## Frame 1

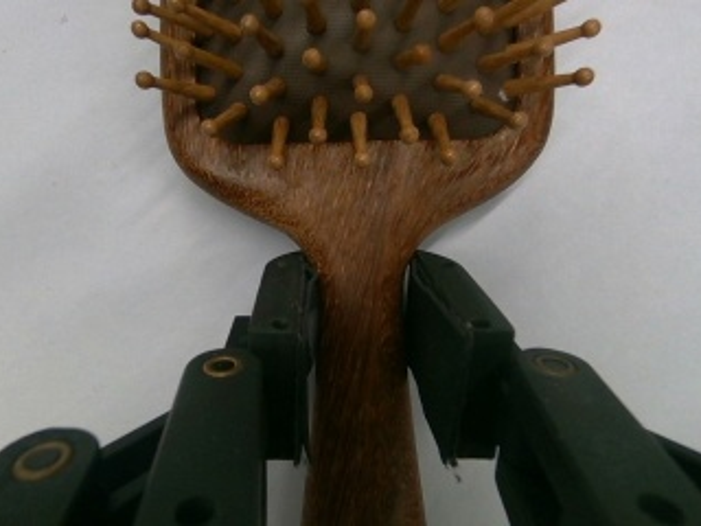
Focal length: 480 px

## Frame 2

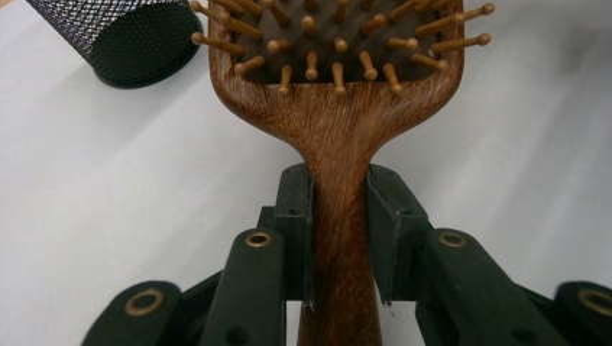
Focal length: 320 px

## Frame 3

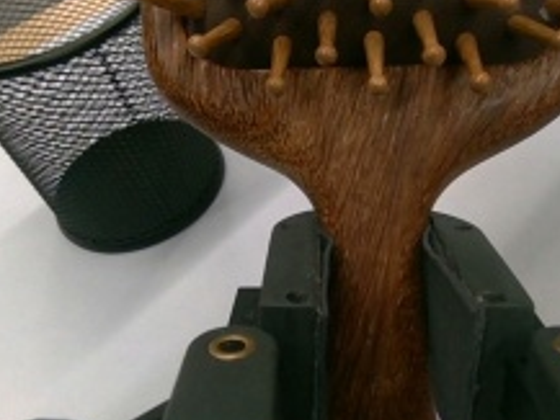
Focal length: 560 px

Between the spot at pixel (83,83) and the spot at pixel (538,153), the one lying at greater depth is the spot at pixel (538,153).
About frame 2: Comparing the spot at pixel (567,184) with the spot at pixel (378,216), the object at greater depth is the spot at pixel (567,184).
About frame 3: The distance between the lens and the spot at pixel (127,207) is 23 centimetres.
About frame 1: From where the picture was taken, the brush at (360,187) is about 9 centimetres away.
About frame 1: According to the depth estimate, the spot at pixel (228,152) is 9 centimetres from the camera.
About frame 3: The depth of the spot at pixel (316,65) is 8 centimetres.
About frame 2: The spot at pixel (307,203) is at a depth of 8 centimetres.
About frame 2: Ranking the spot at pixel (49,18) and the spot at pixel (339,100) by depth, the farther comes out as the spot at pixel (49,18).
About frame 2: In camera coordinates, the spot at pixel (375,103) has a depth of 9 centimetres.
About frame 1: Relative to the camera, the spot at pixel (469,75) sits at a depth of 9 centimetres.
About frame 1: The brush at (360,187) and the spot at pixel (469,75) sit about 3 centimetres from each other.
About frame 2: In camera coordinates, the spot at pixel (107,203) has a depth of 17 centimetres.
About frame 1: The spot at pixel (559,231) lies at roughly 11 centimetres from the camera.
